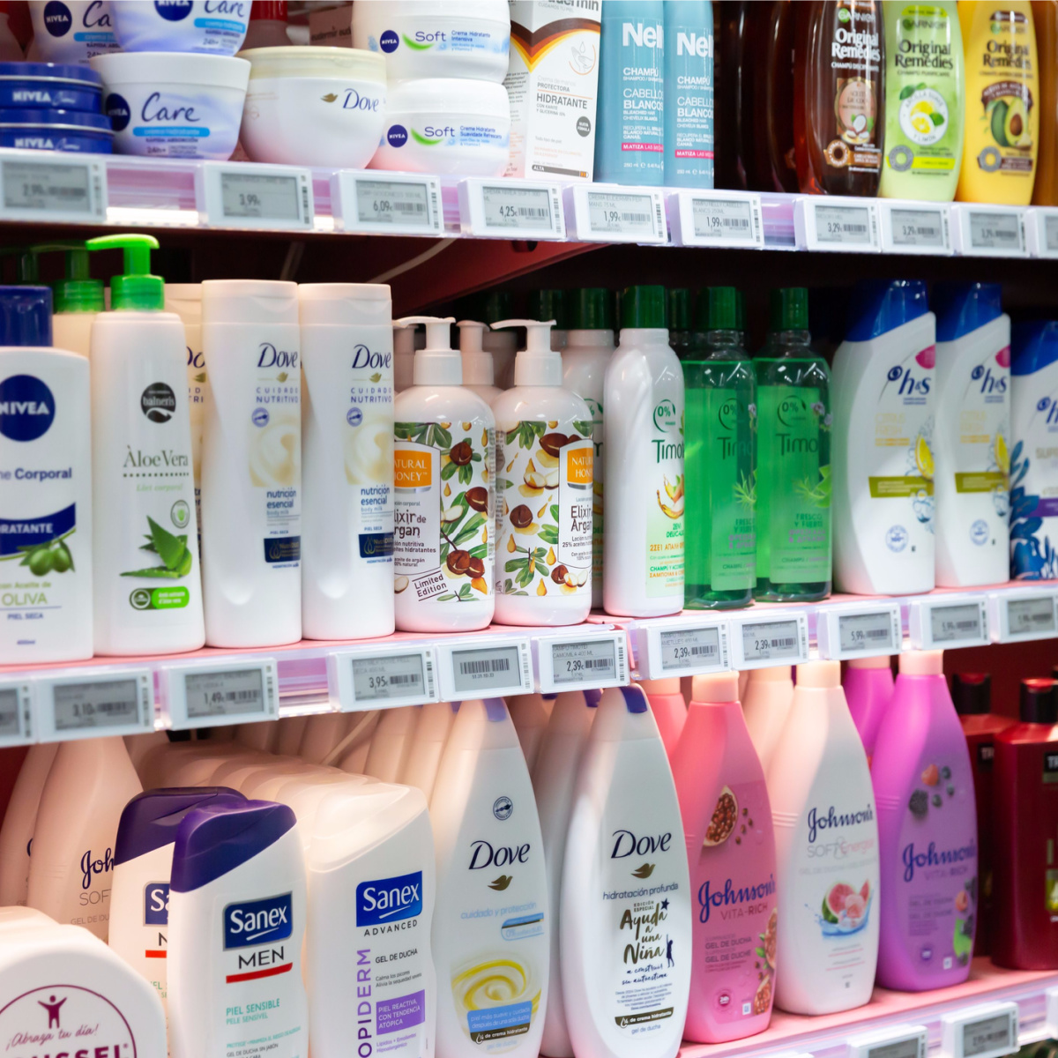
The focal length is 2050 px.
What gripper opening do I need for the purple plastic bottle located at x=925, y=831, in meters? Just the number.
0.07
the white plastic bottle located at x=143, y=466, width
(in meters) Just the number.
0.06
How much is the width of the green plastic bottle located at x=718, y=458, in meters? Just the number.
0.05
